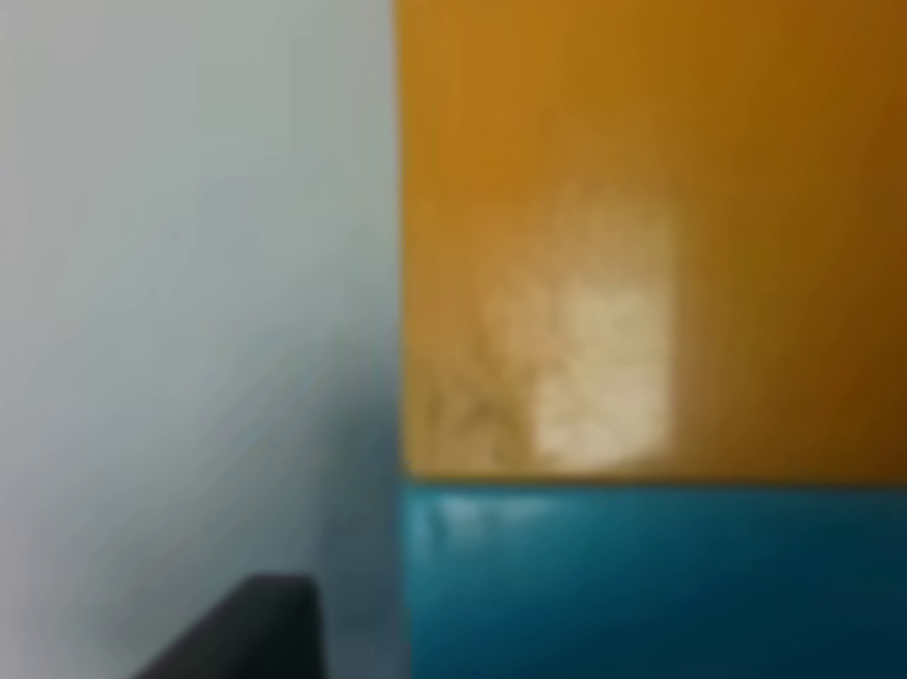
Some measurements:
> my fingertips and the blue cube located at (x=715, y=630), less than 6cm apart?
Yes
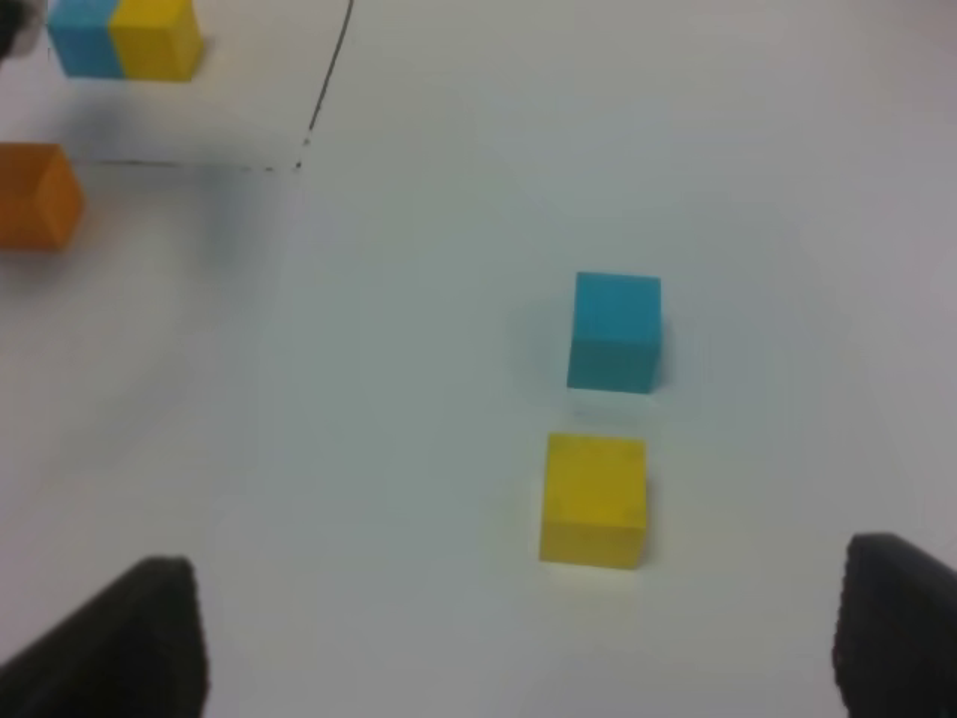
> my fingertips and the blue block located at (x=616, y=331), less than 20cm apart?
No
